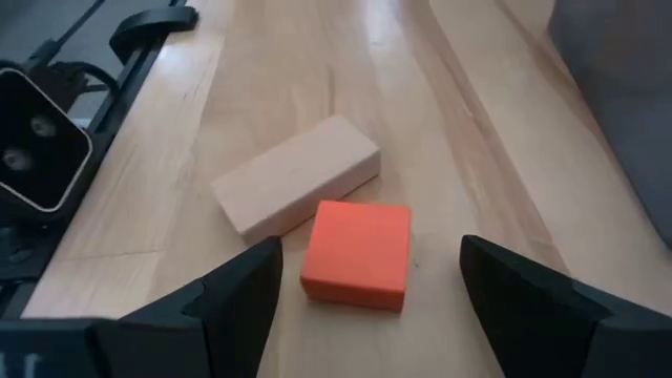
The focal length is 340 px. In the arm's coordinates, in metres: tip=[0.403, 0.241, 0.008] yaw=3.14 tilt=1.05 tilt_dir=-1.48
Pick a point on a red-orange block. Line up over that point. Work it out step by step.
Red-orange block: at (355, 263)
Where the gripper would land: (370, 248)
Error right in the image ≈ -0.005 m
Error up in the image ≈ -0.006 m
Image right, in the arm's axes = (cos(yaw), sin(yaw)) = (cos(3.14), sin(3.14)) = (-1.000, 0.002)
Image up, in the arm's axes = (-sin(yaw), cos(yaw)) = (-0.002, -1.000)
Move = error right * image right + error up * image up = -0.005 * (-1.000, 0.002) + (-0.006) * (-0.002, -1.000) = (0.005, 0.006) m
Target = tip + move = (0.403, 0.241) + (0.005, 0.006) = (0.408, 0.247) m
Distance to move = sqrt(0.005^2 + 0.006^2) = 0.008 m
Lined up before the move (within 0.02 m)? 0.008 < 0.02, so yes
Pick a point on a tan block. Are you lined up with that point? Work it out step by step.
Tan block: at (311, 169)
Where the gripper would land: (370, 248)
Error right in the image ≈ -0.021 m
Error up in the image ≈ 0.035 m
Image right, in the arm's axes = (cos(yaw), sin(yaw)) = (cos(3.14), sin(3.14)) = (-1.000, 0.002)
Image up, in the arm's axes = (-sin(yaw), cos(yaw)) = (-0.002, -1.000)
Move = error right * image right + error up * image up = -0.021 * (-1.000, 0.002) + 0.035 * (-0.002, -1.000) = (0.021, -0.035) m
Target = tip + move = (0.403, 0.241) + (0.021, -0.035) = (0.424, 0.206) m
Distance to move = sqrt(0.021^2 + (-0.035)^2) = 0.041 m
Lined up (within 0.02 m)? 0.041 >= 0.02, so no
